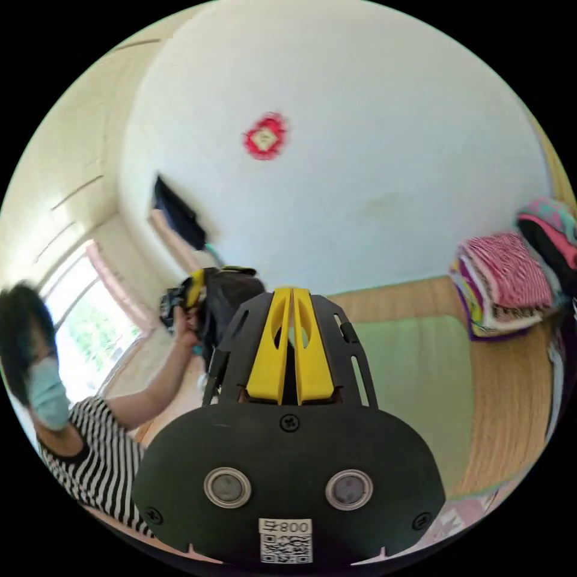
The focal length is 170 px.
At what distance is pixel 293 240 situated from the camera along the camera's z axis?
0.888 meters

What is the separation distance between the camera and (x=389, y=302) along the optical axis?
2.245 feet

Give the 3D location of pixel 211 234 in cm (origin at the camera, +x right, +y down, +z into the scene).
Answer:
(-59.2, -44.4, 114.3)

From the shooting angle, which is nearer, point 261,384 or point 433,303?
point 261,384

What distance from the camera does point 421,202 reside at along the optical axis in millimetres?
490

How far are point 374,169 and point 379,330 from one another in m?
0.635

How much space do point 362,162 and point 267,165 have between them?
43.1cm

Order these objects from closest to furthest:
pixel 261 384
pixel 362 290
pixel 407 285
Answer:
pixel 261 384 → pixel 407 285 → pixel 362 290

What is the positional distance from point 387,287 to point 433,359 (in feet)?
1.405

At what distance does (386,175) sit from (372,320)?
598mm

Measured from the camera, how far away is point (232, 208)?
2.987ft

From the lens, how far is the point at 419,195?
0.475m

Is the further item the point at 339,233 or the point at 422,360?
the point at 339,233

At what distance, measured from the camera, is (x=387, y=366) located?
1.592 ft

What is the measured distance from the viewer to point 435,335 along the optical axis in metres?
0.447

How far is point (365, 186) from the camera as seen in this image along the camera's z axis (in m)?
0.556

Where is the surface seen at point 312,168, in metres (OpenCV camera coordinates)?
(0.097, -0.527, 0.593)

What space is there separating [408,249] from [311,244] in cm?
47.9

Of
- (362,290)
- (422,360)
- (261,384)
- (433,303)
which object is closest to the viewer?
(261,384)

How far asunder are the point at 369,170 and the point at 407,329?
62.4cm

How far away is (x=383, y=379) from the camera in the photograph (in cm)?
46.2

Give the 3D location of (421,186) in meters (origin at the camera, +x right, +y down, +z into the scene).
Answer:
(0.506, -0.413, 0.451)
